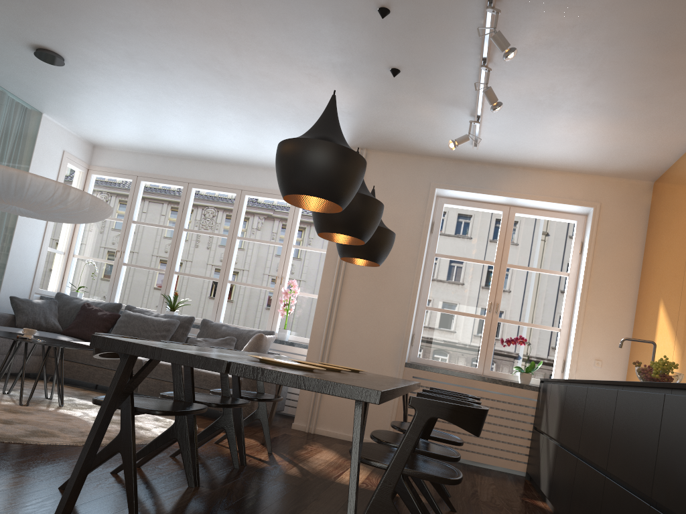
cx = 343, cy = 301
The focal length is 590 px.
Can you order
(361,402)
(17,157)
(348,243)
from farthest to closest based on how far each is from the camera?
(17,157) → (348,243) → (361,402)

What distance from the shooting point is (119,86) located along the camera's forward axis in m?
5.36

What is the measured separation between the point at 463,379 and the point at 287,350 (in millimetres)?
1974

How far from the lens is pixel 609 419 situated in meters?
2.83

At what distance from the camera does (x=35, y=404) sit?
14.1ft

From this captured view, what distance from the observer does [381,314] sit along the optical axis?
5.59 m

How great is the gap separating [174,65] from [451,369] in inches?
142

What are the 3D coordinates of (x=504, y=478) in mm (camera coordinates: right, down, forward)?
(1361, 1494, 5005)

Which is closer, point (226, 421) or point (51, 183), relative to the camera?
point (226, 421)

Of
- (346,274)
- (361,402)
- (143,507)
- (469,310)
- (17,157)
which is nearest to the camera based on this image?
(361,402)

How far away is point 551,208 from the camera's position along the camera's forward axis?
18.4 ft

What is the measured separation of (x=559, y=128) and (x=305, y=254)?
58.2 m

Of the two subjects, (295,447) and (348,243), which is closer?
(348,243)

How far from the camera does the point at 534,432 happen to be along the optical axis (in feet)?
16.6

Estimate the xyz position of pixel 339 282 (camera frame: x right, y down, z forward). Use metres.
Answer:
(-0.03, -0.19, 5.66)

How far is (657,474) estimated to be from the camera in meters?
2.10

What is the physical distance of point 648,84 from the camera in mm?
3724

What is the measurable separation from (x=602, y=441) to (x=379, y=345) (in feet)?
9.33

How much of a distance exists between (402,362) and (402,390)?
2.66m

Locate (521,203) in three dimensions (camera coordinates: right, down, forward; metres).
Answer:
(1.69, -0.93, 5.62)

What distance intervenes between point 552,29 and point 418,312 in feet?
9.73

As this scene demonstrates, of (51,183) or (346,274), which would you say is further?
(346,274)

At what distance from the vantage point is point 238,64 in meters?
4.50
